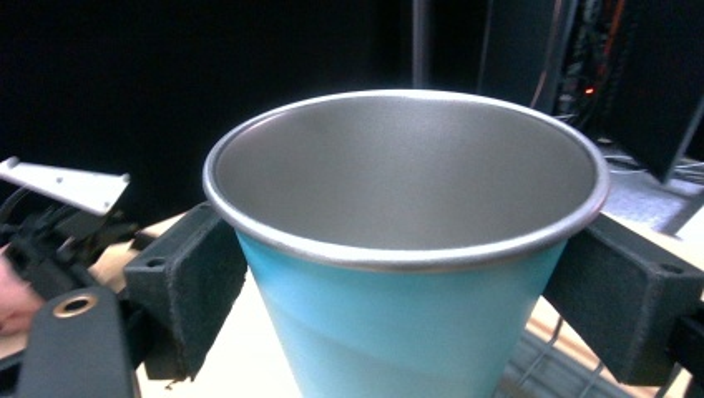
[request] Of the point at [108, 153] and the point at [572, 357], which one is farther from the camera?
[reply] The point at [108, 153], it's more distant.
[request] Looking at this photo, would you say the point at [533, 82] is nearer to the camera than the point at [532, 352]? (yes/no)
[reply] No.
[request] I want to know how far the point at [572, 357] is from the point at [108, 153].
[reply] roughly 99.0 cm
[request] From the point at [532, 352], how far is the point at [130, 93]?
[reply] Estimated: 96.4 cm.
